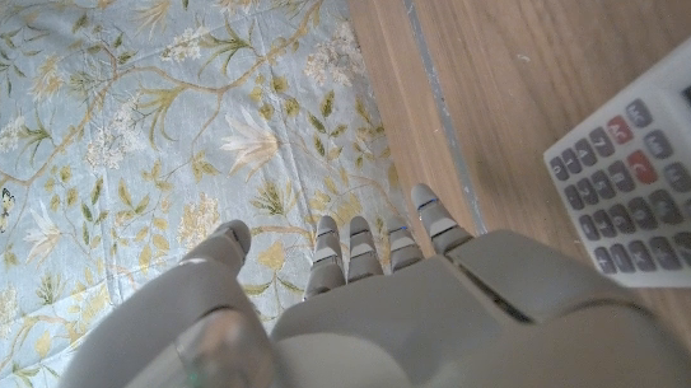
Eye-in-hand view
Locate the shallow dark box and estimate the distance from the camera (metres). I can't find the shallow dark box in this picture.
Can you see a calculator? Yes
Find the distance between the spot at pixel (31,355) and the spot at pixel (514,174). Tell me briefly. The distance is about 0.748 m.
